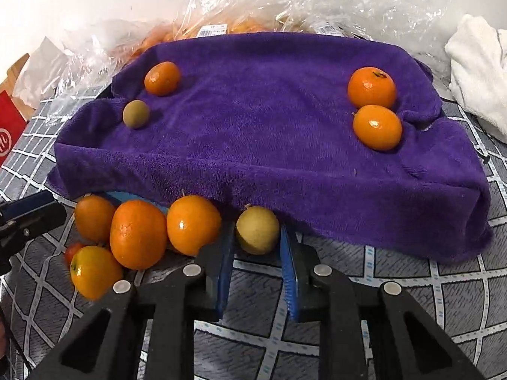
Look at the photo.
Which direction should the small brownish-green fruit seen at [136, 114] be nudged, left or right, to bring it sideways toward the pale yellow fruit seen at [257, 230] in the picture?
right
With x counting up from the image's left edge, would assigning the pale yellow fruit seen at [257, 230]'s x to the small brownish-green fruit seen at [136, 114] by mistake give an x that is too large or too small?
too large
